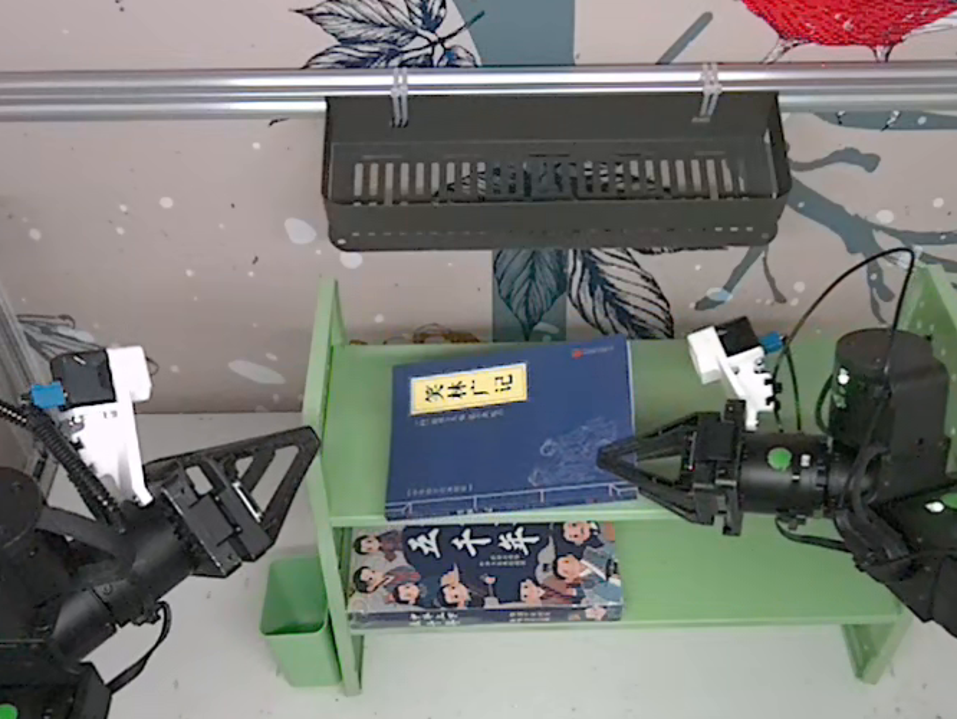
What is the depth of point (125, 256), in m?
1.094
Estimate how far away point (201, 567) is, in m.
0.607
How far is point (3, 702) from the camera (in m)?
0.518
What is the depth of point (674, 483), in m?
0.705
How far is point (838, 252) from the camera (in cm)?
111.7
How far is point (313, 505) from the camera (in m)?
0.770
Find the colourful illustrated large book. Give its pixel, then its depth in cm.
(438, 573), 90.4 cm
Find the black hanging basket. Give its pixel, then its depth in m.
(390, 180), 0.948 m
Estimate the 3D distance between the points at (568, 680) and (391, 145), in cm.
51.9
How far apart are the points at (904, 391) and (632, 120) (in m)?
0.448
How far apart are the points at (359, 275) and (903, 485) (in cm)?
65.9
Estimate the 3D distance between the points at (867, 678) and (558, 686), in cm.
29.1
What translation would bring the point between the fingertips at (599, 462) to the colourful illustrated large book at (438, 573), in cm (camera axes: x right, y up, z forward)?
-12.2, -8.9, 15.5
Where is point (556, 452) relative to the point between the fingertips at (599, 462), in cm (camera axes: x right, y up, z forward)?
-3.0, 0.8, 1.0
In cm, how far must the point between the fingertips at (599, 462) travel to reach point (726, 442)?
10.5
